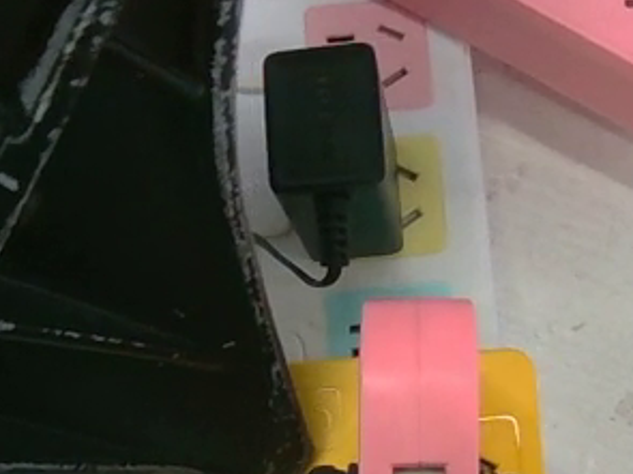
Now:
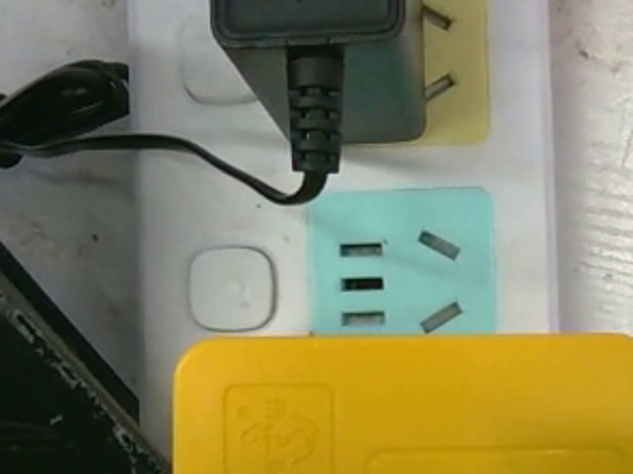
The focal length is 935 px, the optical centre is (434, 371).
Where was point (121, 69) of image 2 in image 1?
hidden
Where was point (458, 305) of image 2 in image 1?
hidden
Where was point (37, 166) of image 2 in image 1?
hidden
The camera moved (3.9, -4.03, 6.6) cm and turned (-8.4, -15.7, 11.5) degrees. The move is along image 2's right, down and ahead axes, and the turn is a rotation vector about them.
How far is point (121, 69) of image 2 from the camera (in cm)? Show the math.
Same point in image 1: hidden, so can't triangulate
Depth by eye ≈ 20.1 cm
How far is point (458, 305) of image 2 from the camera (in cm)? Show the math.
Same point in image 1: hidden, so can't triangulate
Depth by eye ≈ 17.1 cm
